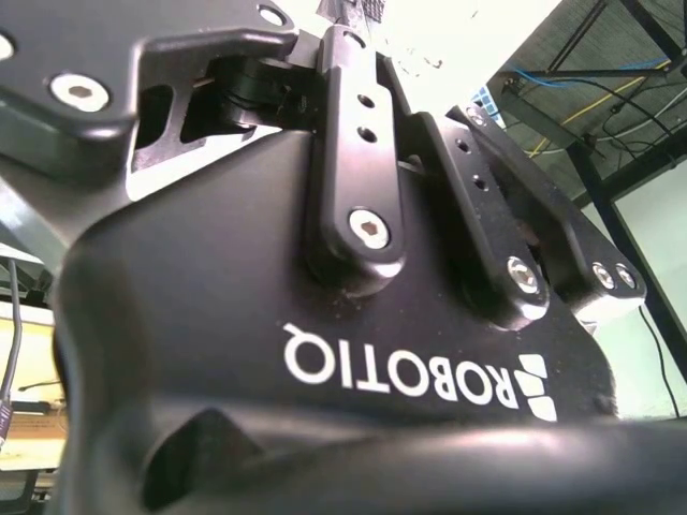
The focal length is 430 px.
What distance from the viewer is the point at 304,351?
0.210 feet

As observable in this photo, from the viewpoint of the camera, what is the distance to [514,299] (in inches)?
3.23

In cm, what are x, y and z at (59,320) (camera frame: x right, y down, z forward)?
(-4.2, 0.9, 6.2)

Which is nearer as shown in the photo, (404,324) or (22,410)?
(404,324)

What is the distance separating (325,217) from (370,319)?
0.02 metres

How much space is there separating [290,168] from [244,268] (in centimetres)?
2.8

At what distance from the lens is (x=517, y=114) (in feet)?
3.97

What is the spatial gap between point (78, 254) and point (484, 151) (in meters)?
0.11

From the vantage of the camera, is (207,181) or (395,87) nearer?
(207,181)

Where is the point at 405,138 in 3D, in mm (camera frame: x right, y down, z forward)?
(18, -33, 121)

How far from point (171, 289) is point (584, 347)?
0.09 m

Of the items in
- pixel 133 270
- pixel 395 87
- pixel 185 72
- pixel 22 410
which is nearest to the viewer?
pixel 133 270

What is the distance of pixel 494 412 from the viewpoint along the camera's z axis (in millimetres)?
73

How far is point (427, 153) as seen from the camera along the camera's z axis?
0.11 metres

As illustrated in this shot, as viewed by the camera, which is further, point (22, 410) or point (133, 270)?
point (22, 410)

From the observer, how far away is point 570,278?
4.30 inches

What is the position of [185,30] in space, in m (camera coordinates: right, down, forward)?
(-0.033, -0.047, 0.088)

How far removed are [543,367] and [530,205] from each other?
5.3cm

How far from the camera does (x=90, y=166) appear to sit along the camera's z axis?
2.84 inches

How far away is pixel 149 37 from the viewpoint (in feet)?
0.27

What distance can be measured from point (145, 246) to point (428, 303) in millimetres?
51

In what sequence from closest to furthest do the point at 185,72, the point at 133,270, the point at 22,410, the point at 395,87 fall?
the point at 133,270, the point at 185,72, the point at 395,87, the point at 22,410

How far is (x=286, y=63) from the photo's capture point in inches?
4.61
